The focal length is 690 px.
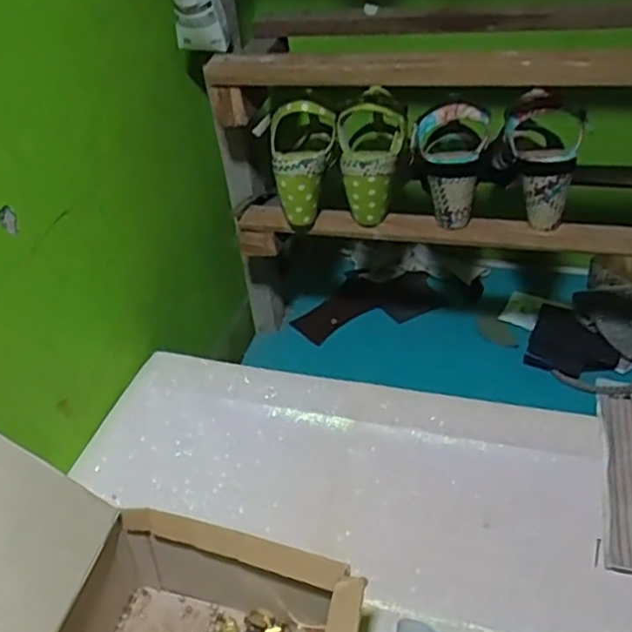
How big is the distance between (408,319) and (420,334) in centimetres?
3.7

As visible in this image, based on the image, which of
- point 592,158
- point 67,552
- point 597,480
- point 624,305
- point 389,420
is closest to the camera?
point 67,552

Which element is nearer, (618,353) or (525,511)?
(525,511)

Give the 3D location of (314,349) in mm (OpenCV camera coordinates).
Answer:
(-2, 50, 1032)

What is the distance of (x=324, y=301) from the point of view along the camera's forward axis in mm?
1110

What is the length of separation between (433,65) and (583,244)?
0.259 meters

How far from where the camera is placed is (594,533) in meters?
0.610

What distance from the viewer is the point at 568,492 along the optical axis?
0.637 meters

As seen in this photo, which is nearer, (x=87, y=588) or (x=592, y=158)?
(x=87, y=588)

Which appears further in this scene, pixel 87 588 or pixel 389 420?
pixel 389 420

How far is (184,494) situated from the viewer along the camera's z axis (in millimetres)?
670

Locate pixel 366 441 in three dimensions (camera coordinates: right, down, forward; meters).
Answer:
(0.050, 0.126, 0.690)

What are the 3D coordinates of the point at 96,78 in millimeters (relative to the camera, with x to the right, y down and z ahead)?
(-226, -244, 692)

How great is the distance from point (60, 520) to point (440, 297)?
728 mm

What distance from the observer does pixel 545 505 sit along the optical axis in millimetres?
630

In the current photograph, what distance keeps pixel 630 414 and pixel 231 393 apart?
400 mm

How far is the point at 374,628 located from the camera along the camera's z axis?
564mm

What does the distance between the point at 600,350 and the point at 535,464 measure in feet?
1.067

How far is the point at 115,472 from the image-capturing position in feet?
2.277

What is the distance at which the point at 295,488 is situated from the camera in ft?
2.175

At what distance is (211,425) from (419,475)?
0.725ft

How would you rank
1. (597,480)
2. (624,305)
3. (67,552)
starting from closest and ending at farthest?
1. (67,552)
2. (597,480)
3. (624,305)

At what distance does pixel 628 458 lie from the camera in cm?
63.9
